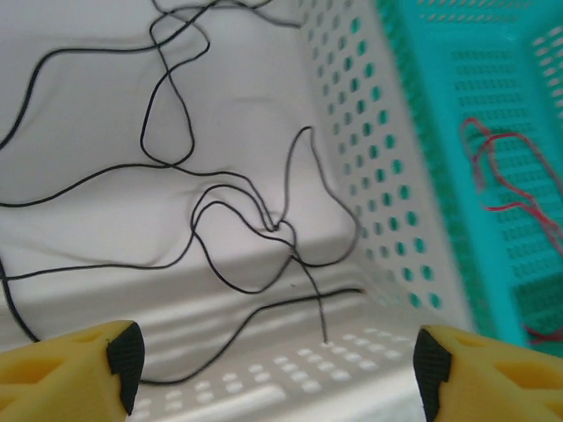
**Question:** I need to know which is nearer the camera, the perforated white wall at (369, 177) or the teal basket at (413, 88).
**Answer:** teal basket

**Question:** Which of the spot at pixel (444, 175) or the spot at pixel (365, 15) is the shorter distance from the camera?
**Answer:** spot at pixel (444, 175)

**Question:** How much farther into the scene does the spot at pixel (472, 150) lie than the spot at pixel (64, 195) in centimetres?
**Answer:** 8.8

**Question:** For this image, determine the depth of the spot at pixel (449, 292). Report lengths in centimetres.
**Answer:** 16.8

